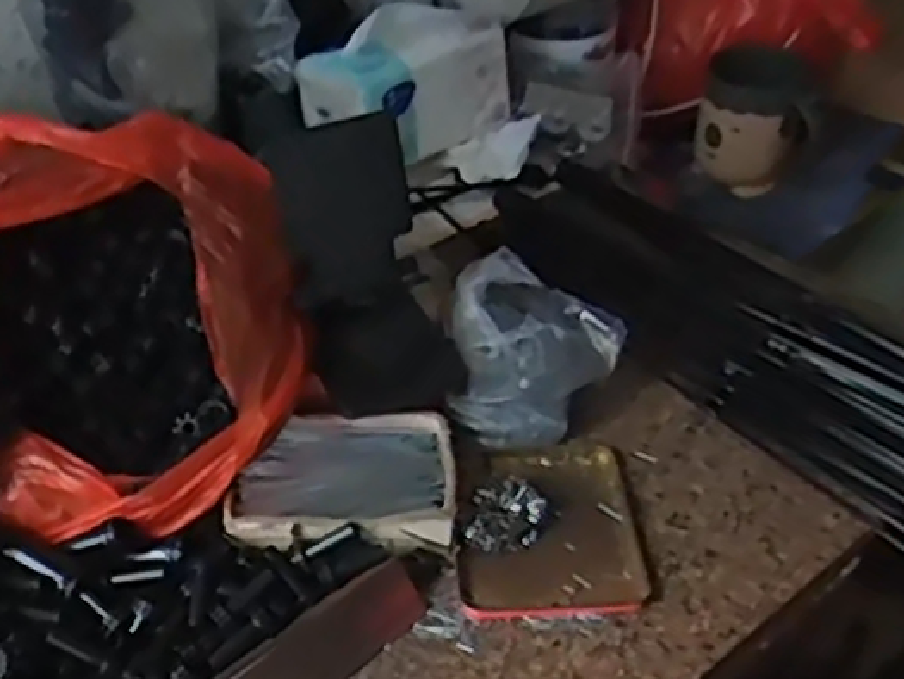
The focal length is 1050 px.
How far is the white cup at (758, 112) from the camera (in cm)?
89.7
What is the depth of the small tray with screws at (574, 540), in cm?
58.9
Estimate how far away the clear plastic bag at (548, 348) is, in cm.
64.9
